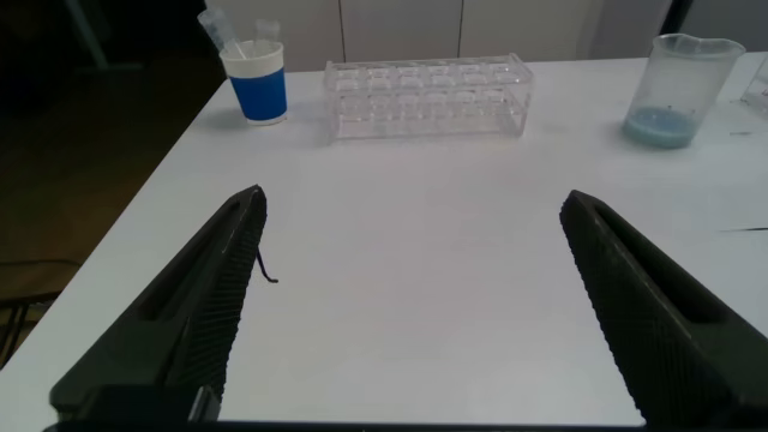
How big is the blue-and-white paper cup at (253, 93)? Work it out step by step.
Physical size ≈ 10.6 cm
Opposite edges: (250, 41), (256, 123)
Size in the image = √((256 - 250)² + (123 - 41)²) = 82 px
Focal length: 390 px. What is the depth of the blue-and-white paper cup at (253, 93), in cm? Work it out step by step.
Distance = focal length · physical size / size in the image = 390 · 10.6 / 82 = 50.4 cm
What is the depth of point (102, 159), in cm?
198.0
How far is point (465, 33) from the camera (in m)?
1.29
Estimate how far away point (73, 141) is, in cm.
212.9
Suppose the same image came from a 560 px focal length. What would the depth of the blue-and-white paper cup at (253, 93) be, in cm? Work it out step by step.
Distance = focal length · physical size / size in the image = 560 · 10.6 / 82 = 72.4 cm
